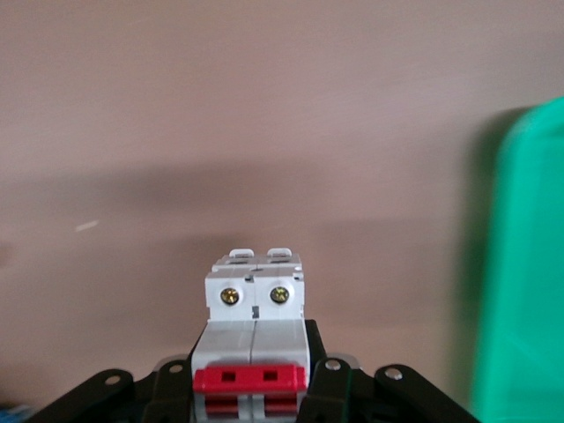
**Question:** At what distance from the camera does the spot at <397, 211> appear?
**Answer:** 22.8 centimetres

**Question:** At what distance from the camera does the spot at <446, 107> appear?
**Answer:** 21.4 centimetres

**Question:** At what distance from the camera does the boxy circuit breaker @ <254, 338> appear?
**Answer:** 11.8 centimetres

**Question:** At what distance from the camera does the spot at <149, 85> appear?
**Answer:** 21.4 centimetres

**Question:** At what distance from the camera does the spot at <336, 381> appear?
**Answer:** 10.6 centimetres

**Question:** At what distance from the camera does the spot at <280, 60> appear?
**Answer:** 21.1 centimetres

